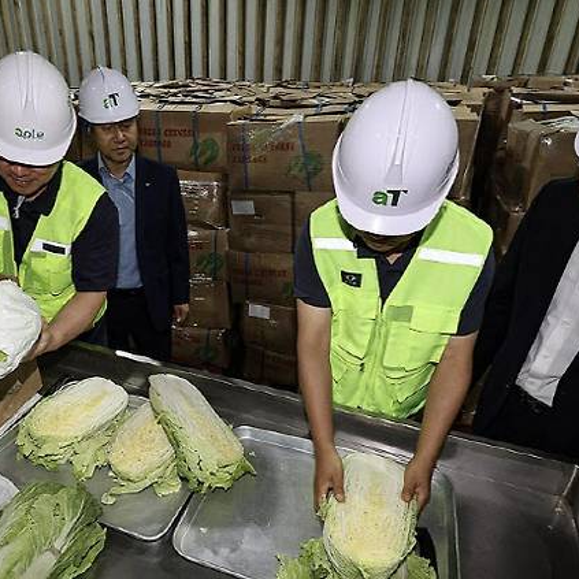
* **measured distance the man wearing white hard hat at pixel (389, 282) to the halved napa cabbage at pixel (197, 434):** 450 mm
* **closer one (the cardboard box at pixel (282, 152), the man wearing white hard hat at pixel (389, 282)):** the man wearing white hard hat
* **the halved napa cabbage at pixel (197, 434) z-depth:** 915 mm
